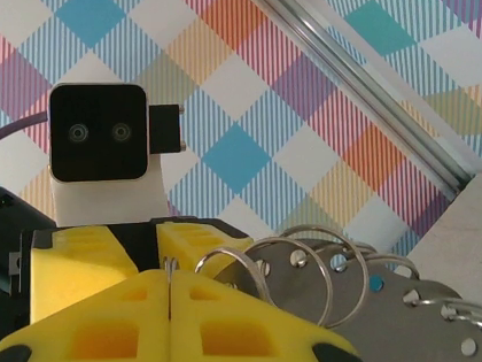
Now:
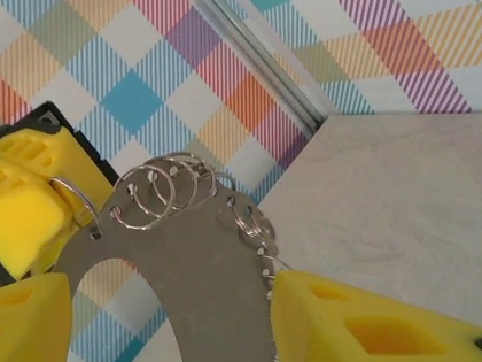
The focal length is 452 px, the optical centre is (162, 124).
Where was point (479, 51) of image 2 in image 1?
out of view
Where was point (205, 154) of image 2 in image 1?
[320, 216]
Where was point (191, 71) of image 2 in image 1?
[302, 123]
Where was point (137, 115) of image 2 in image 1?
[241, 172]
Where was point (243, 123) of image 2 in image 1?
[366, 181]
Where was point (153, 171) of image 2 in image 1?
moved
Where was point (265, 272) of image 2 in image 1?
moved
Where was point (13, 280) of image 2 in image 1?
moved
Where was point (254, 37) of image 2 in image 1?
[375, 83]
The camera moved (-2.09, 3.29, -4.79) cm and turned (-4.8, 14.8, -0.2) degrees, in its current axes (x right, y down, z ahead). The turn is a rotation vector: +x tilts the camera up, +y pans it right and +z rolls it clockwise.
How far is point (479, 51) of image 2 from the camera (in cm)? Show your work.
Same point in image 1: out of view, so can't triangulate
Depth ≈ 54.3 cm
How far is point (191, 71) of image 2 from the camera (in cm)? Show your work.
Same point in image 1: (302, 123)
Lens distortion: small
With the camera's turn undone = (302, 123) rotated by (4.8, -14.8, 0.2) degrees = (181, 86)
Parallax in y = 86 - 71 = 15 px
Pixels from centre = 86 - 124 = -38 px
Depth = (focal length × move down - pixels from centre × move ahead) / parallax = (452 × 3.29 - (-38) × (-4.79)) / 15 = (1487.08 - 182.02) / 15 = 1305.06 / 15 = 87.0 cm
